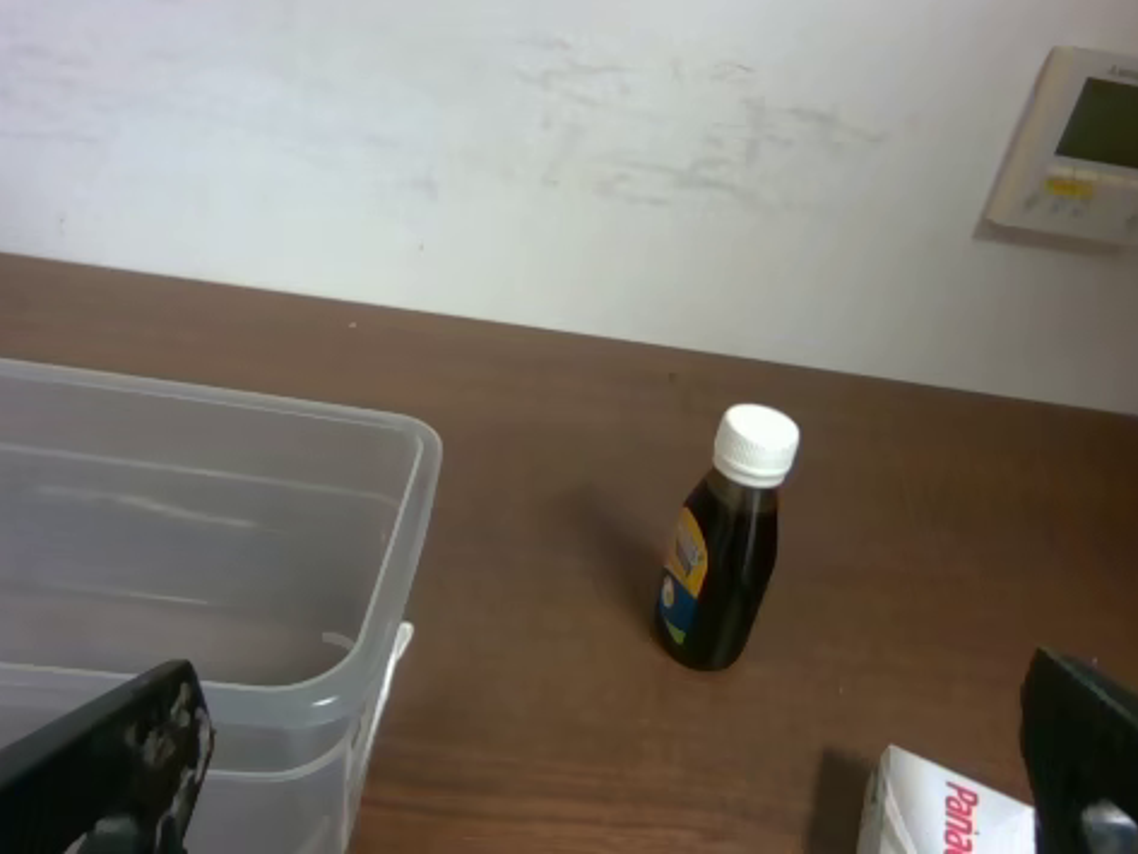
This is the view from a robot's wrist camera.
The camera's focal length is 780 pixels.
- viewer distance to the container at <92, 525> (centimetres): 29.6
- gripper opening for the dark bottle (centimetres): 3.9
- point-to-point distance the container at <92, 525>–the white cap at <761, 434> (centimetres): 25.7
